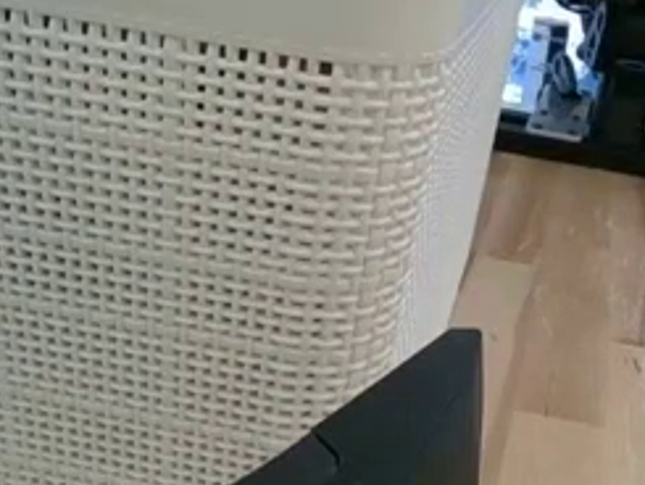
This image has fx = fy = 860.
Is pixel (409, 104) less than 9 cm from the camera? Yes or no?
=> No.
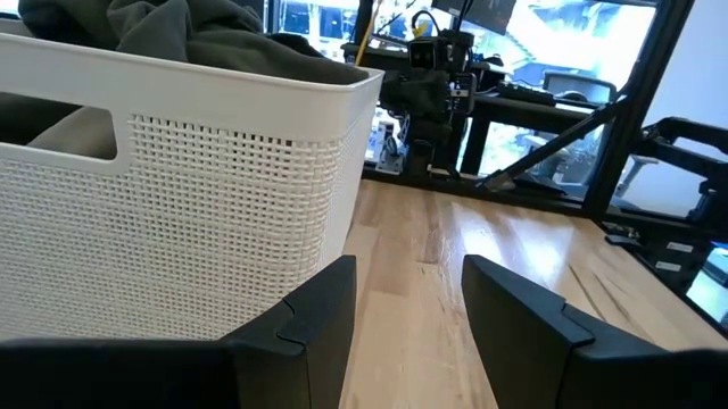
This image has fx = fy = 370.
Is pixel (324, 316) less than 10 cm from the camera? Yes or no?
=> Yes.
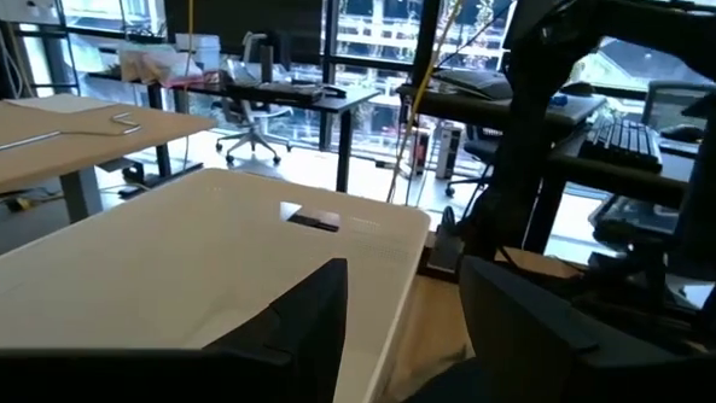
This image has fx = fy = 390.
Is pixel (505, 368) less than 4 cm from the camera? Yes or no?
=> No.
